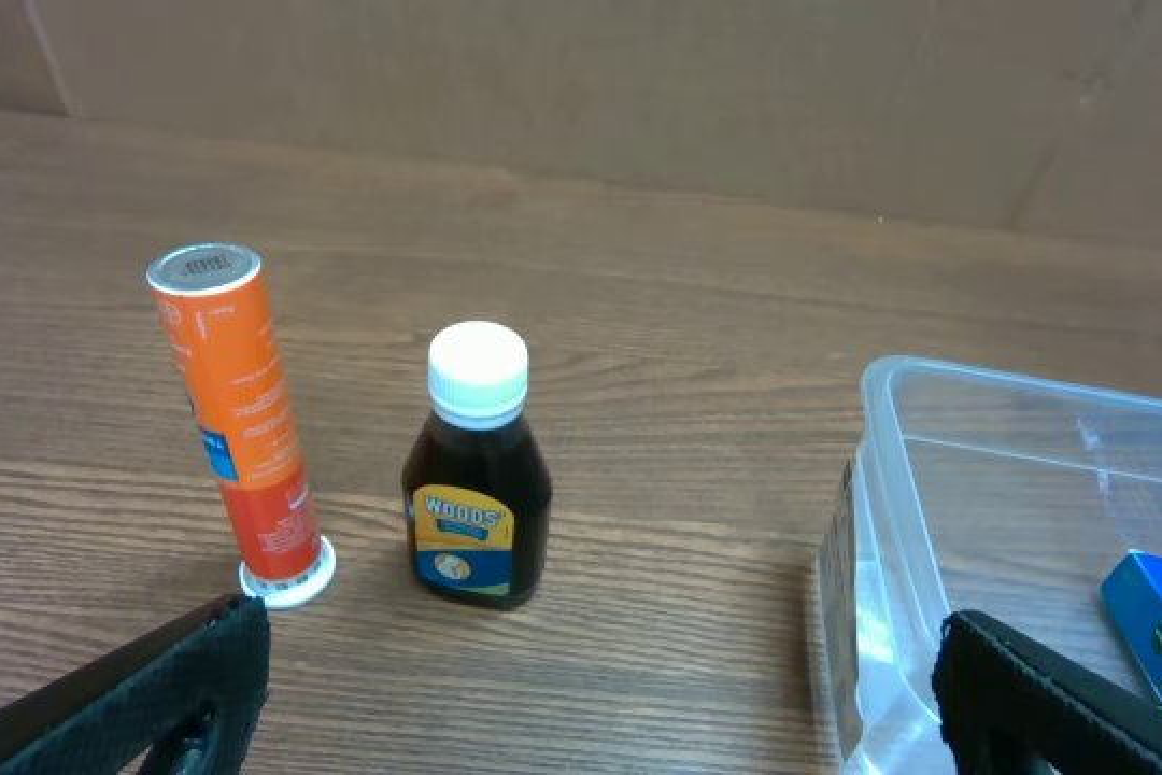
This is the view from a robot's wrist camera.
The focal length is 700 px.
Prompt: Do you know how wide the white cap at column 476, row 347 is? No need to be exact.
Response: 3 cm

